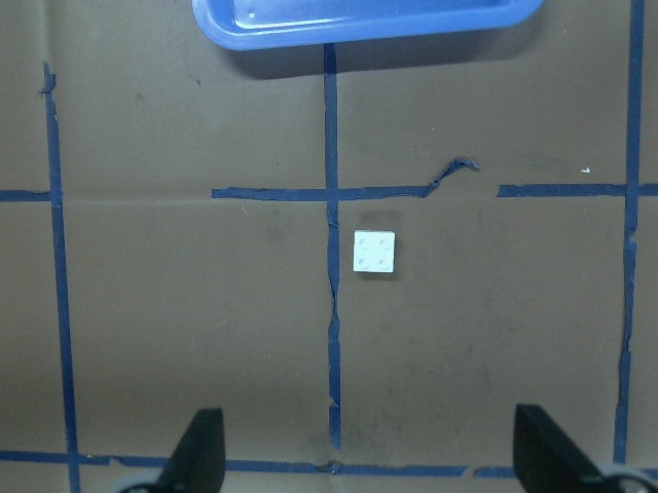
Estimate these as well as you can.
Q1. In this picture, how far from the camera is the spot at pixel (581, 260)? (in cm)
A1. 39 cm

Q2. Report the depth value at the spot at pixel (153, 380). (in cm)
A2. 42 cm

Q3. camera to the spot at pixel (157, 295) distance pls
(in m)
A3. 0.41 m

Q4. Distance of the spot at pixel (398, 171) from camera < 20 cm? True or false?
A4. false

